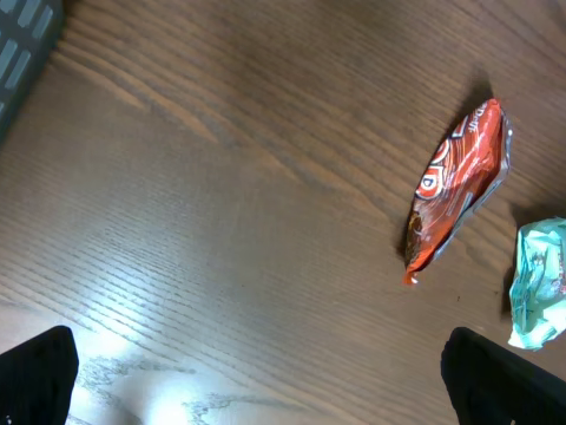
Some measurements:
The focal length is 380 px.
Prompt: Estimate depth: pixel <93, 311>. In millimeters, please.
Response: ~302 mm

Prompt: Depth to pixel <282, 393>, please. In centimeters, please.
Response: ~33.7 cm

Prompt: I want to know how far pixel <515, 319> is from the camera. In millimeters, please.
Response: ~345 mm

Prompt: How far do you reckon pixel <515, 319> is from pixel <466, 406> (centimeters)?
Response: ~30.7 cm

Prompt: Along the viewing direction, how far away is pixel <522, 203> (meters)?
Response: ~0.363 m

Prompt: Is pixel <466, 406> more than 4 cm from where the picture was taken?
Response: Yes

